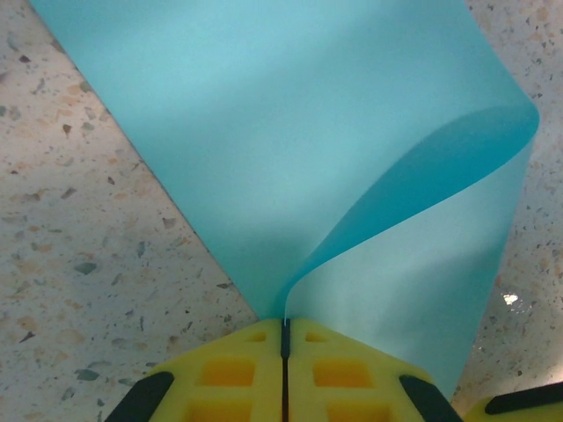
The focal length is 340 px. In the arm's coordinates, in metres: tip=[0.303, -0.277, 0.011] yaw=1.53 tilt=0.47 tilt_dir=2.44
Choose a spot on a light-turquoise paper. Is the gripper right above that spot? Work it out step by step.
Light-turquoise paper: pixel (339, 144)
Where the gripper would land: (284, 333)
Offset right in the picture ≈ 0.015 m
Offset up in the picture ≈ 0.052 m
Picture right, in the arm's axes = (cos(yaw), sin(yaw)) = (cos(1.53), sin(1.53)) = (0.041, 0.999)
Picture up, in the arm's axes = (-sin(yaw), cos(yaw)) = (-0.999, 0.041)
Move = offset right × picture right + offset up × picture up = 0.015 × (0.041, 0.999) + 0.052 × (-0.999, 0.041) = (-0.051, 0.017) m
Goal = tip + move = (0.303, -0.277) + (-0.051, 0.017) = (0.252, -0.260) m
Length of the move = √((-0.051)² + 0.017²) = 0.054 m
Lined up (within 0.02 m)? 0.054 ≥ 0.02, so no
